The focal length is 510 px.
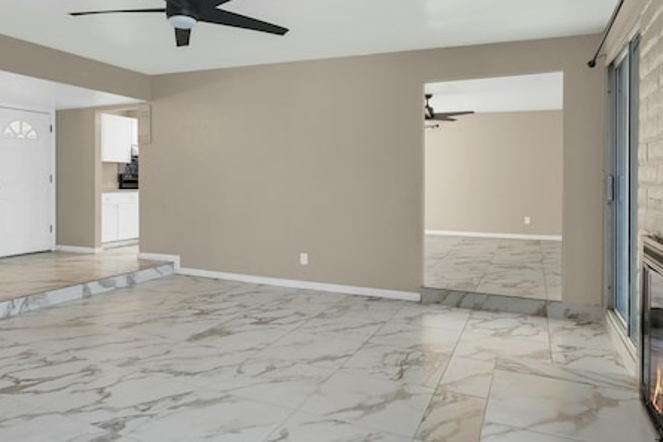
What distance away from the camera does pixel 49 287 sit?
473 centimetres

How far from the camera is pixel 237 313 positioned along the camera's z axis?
4544 millimetres

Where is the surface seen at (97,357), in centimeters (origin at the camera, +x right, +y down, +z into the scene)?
(-157, 91, 333)

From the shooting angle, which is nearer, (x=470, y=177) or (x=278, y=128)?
(x=278, y=128)

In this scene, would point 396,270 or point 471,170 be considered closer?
point 396,270

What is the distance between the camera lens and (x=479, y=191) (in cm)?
953

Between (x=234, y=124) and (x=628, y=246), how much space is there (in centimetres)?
395

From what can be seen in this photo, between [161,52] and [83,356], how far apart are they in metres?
3.11

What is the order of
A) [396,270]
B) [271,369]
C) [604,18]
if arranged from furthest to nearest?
[396,270] > [604,18] > [271,369]

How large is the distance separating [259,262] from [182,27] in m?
3.31

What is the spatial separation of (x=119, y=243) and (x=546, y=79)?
21.2 feet

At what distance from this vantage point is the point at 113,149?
25.1 ft

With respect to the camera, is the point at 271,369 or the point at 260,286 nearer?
the point at 271,369

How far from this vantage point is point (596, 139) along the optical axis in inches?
178

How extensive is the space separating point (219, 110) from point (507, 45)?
3.13 m

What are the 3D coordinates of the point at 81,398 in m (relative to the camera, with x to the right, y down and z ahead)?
(-1.37, 0.96, 2.72)

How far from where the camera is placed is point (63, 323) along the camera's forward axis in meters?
4.05

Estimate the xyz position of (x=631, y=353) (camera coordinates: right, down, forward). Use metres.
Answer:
(1.81, 0.80, 3.38)

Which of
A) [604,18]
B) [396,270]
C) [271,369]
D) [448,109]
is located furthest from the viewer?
[448,109]

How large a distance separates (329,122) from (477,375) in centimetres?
300

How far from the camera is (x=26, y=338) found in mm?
3646

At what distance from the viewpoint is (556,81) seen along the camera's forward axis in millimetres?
6554

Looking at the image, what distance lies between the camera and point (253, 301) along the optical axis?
499cm
